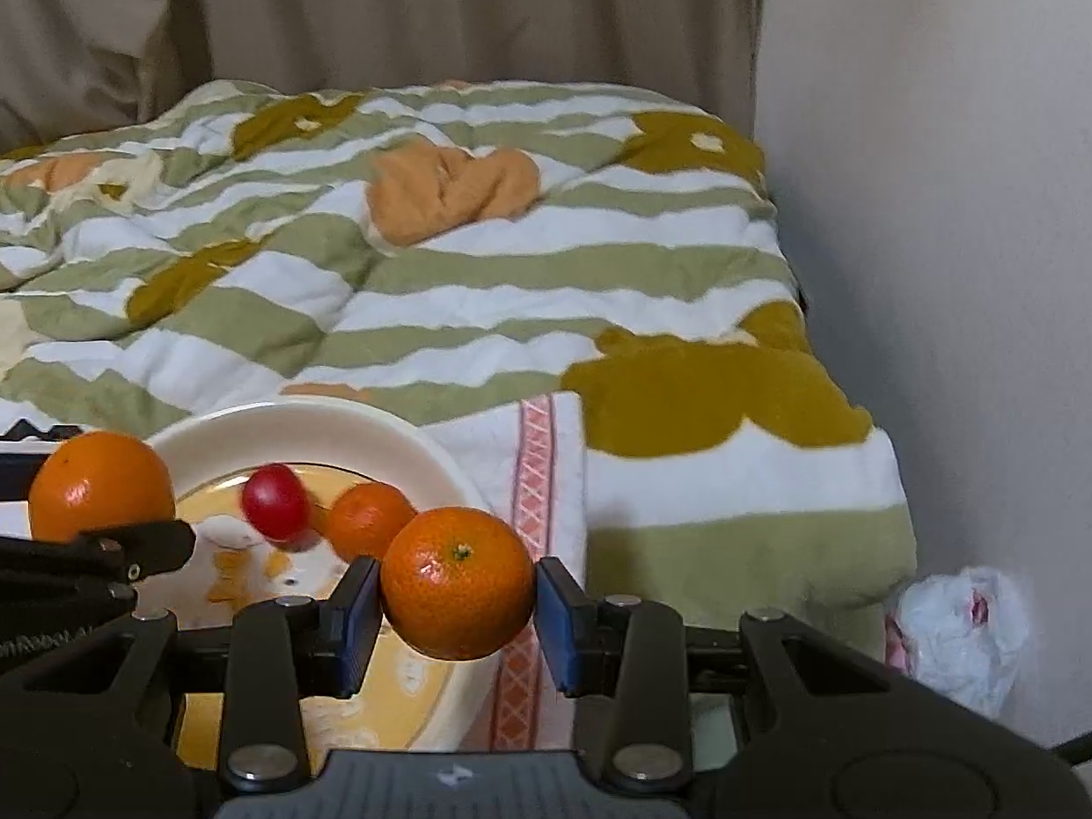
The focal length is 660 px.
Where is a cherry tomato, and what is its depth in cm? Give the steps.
Pixel: (274, 500)
Edges: (250, 476), (304, 531)
Apparent size = √((304 − 250)² + (531 − 476)²) = 77 px
Actual size ≈ 3.3 cm
Depth = focal length × actual size / apparent size = 660 × 3.3 / 77 = 28.3 cm
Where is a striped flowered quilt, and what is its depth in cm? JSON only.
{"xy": [431, 254], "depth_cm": 75.6}
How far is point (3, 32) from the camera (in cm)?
100.0
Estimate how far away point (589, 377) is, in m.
0.491
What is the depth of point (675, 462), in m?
0.409
